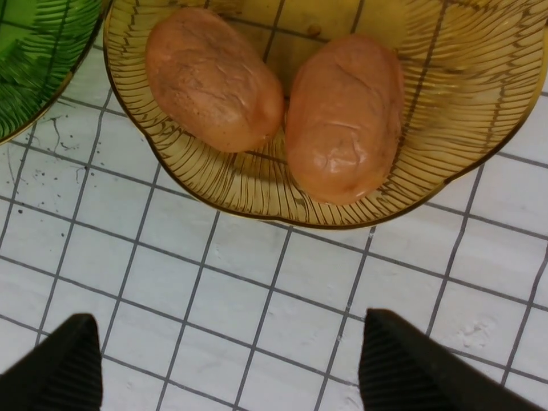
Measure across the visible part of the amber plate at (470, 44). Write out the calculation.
Real span ≈ 22.3 cm
Edges: (128, 114), (528, 114)
Span in pixels = 528 - 128 = 400 px
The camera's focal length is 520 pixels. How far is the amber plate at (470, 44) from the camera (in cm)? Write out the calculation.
Distance from the camera = focal length * real span / span in pixels = 520 * 22.3 / 400 = 29.0 cm
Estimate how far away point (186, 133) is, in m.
0.334
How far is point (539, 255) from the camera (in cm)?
30.6
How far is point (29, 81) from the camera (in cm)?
36.7
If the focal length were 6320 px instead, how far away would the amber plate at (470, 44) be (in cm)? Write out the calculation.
Distance from the camera = focal length * real span / span in pixels = 6320 * 22.3 / 400 = 352.3 cm
